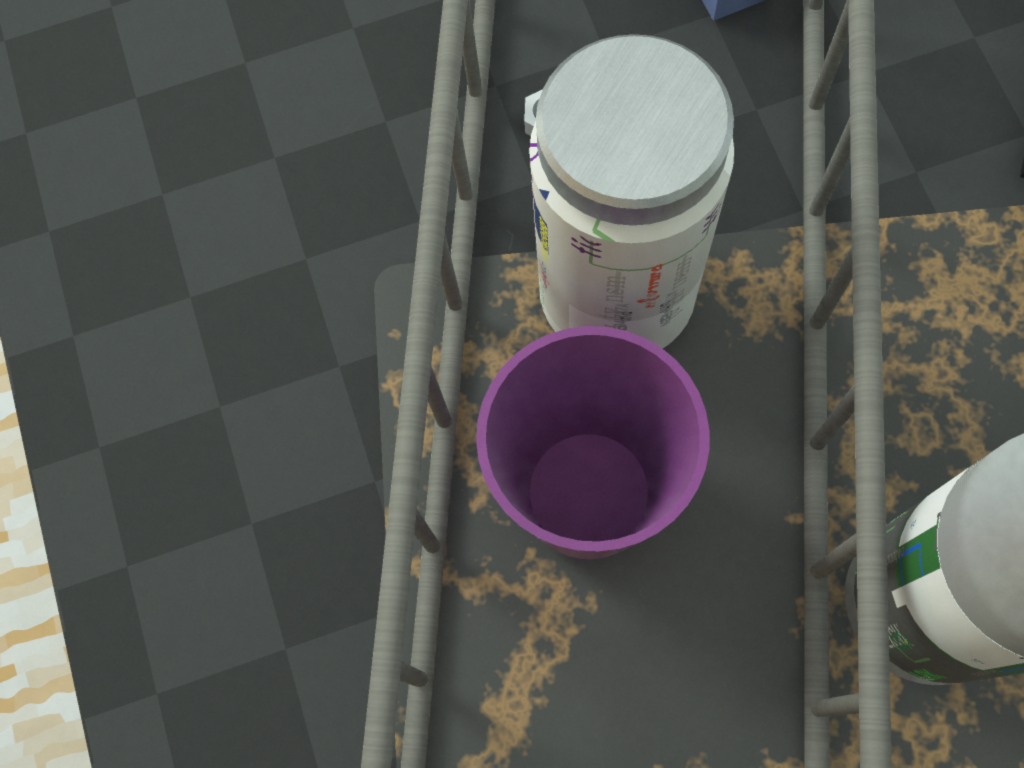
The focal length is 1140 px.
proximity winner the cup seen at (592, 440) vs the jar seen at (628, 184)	the jar
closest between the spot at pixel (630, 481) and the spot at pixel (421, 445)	the spot at pixel (421, 445)
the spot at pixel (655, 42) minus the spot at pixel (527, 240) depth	-5 inches
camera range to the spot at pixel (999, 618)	11 inches
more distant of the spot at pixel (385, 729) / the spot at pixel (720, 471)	the spot at pixel (720, 471)
